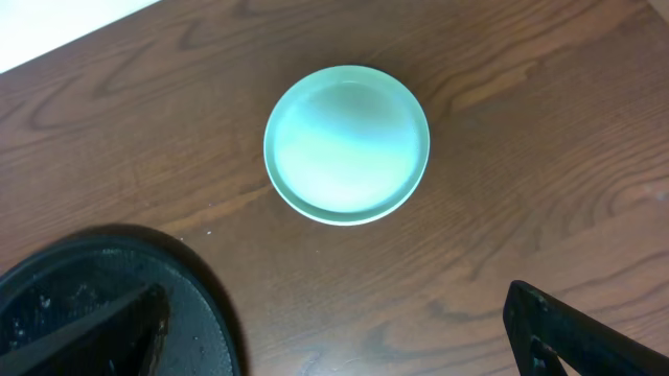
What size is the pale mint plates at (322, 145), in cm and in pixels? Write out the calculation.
Real size ≈ 19.0 cm
Opposite edges: (263, 145), (430, 145)
Size in the image = 430 − 263 = 167 px
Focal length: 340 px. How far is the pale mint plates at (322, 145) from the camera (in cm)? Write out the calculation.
Distance = focal length × real size ÷ size in the image = 340 × 19.0 ÷ 167 = 38.7 cm
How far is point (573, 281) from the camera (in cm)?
35.1
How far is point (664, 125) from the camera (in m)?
0.377
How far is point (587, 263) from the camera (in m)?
0.353
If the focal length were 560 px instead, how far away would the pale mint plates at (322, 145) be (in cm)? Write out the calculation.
Distance = focal length × real size ÷ size in the image = 560 × 19.0 ÷ 167 = 63.7 cm
